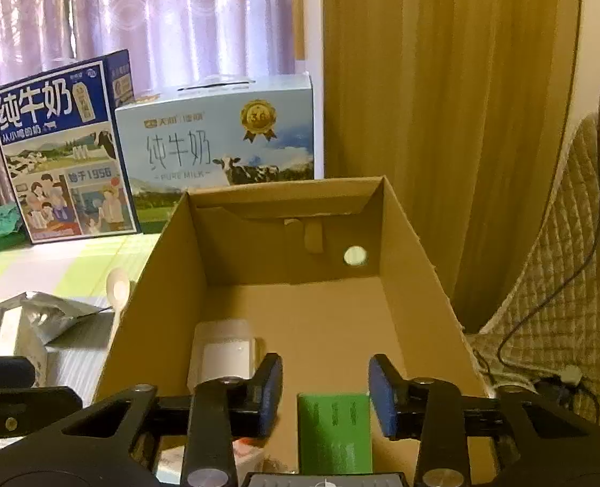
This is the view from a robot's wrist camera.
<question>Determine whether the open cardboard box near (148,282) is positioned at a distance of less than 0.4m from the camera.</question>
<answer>yep</answer>
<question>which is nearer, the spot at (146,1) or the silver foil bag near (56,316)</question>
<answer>The silver foil bag near (56,316), I think.</answer>
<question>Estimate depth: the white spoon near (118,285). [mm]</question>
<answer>Its depth is about 474mm.</answer>
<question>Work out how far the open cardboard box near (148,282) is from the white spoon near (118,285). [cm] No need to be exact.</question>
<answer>Roughly 22cm in a straight line.</answer>
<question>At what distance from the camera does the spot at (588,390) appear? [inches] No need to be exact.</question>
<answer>20in from the camera.</answer>
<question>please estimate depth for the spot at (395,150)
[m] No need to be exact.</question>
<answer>Depth: 0.69m.</answer>
